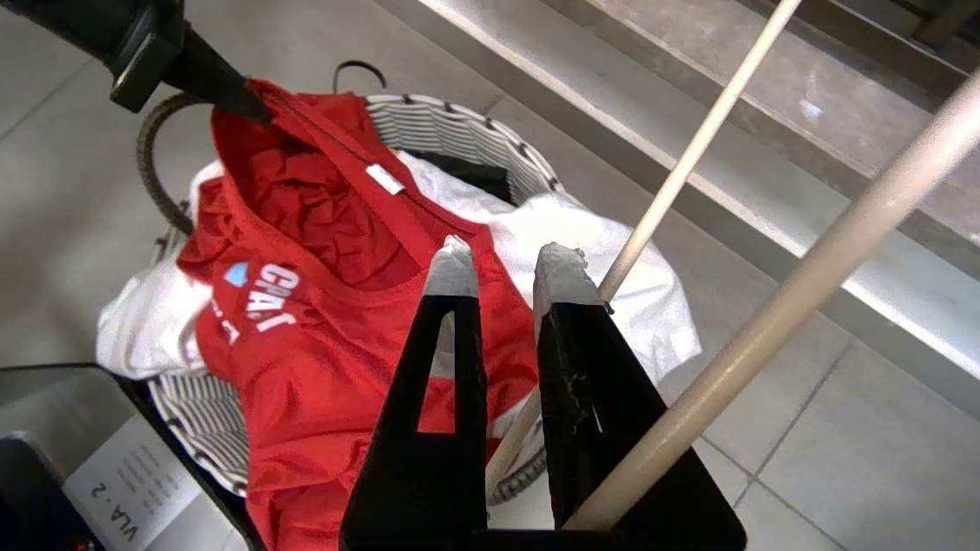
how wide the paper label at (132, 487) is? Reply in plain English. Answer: roughly 3.8 inches
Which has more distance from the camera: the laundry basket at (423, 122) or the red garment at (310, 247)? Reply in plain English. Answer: I think the laundry basket.
